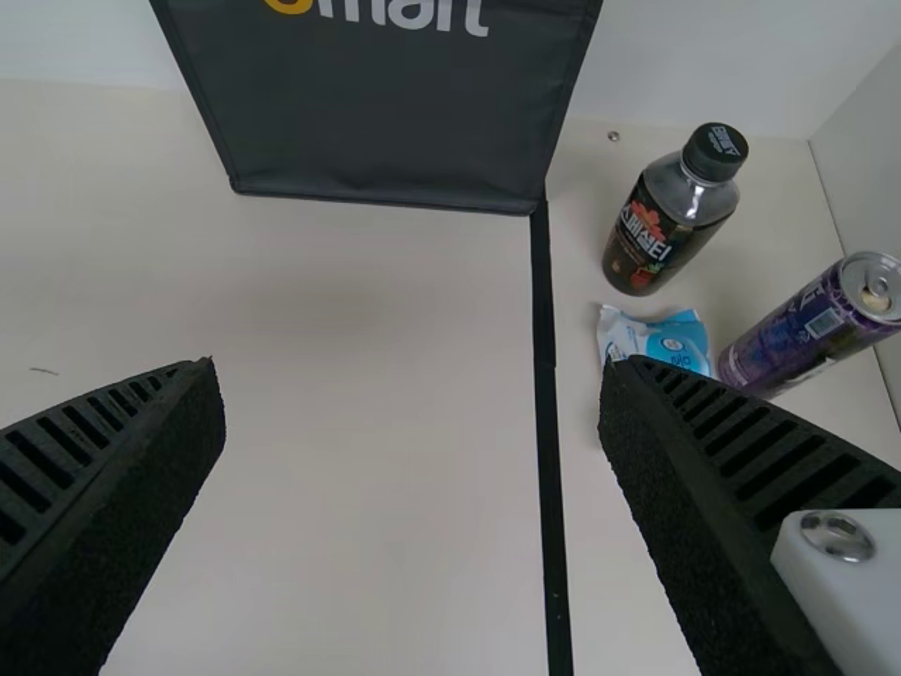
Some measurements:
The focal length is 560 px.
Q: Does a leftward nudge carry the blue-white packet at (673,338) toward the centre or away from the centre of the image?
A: Toward the centre.
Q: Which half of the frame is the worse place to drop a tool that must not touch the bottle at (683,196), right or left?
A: Right.
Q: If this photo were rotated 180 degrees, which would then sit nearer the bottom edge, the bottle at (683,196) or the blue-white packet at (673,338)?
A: The bottle.
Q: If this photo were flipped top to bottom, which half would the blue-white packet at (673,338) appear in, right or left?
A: Right.
